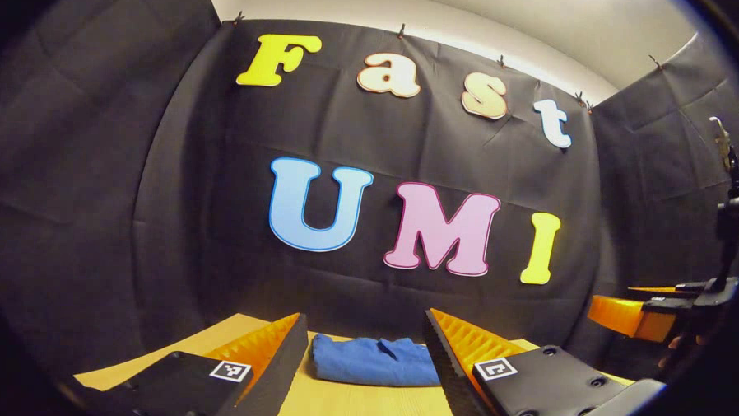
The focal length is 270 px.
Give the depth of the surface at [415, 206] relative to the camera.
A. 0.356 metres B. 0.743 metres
B.
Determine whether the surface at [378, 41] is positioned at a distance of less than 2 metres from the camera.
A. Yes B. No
A.
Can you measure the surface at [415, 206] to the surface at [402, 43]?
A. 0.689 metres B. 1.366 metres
A.
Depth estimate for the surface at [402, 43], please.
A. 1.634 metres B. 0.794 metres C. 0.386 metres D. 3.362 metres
B.
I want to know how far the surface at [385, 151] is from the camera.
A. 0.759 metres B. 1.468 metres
A.
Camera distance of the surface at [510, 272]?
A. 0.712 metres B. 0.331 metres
A.
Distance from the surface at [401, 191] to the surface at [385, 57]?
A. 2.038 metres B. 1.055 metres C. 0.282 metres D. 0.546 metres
D.
